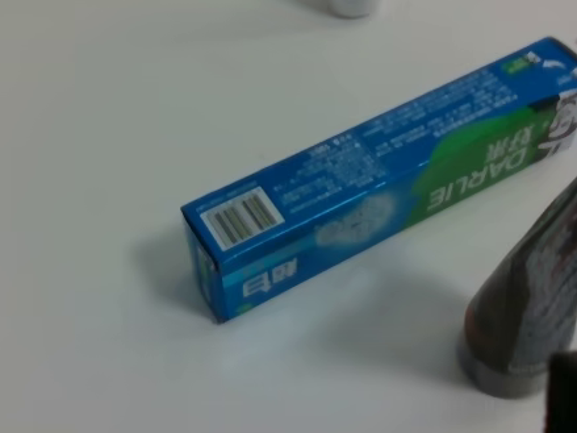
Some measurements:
<question>Could you estimate how far the spot at (145, 421) is from the camera?</question>
<answer>approximately 385 mm</answer>
<question>What depth would a depth sensor at the camera report for the spot at (335, 95)?</question>
<answer>approximately 524 mm</answer>
<question>From the camera's point of view, which is nearer: the spot at (139, 288) or the spot at (544, 246)?</question>
<answer>the spot at (544, 246)</answer>
<question>Measure how far the spot at (145, 421) and the spot at (158, 171) are from each other.</question>
<answer>approximately 161 mm</answer>
<question>What's the camera's distance to the spot at (158, 171)?</question>
<answer>approximately 484 mm</answer>
